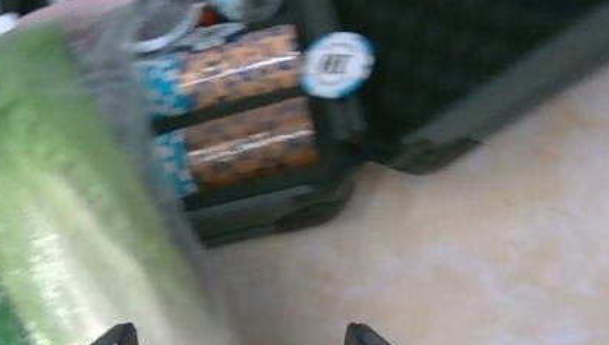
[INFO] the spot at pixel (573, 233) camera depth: 37.4cm.
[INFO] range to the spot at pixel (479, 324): 35.7cm.
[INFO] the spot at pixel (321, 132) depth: 35.9cm.
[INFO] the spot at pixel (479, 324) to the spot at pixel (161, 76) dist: 22.4cm.
